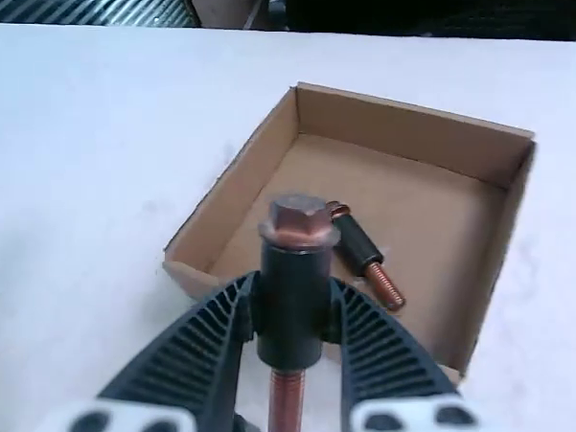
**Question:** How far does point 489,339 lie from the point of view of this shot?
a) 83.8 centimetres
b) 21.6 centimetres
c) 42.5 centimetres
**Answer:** b

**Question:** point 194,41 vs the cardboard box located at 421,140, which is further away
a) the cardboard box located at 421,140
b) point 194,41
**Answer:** b

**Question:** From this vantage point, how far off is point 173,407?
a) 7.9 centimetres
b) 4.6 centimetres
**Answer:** a

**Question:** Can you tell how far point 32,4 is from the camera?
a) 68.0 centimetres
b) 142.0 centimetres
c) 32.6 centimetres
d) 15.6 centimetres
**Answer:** a

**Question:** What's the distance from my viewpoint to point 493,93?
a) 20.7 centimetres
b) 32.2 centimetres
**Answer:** b

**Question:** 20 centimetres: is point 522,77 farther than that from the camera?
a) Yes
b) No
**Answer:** a

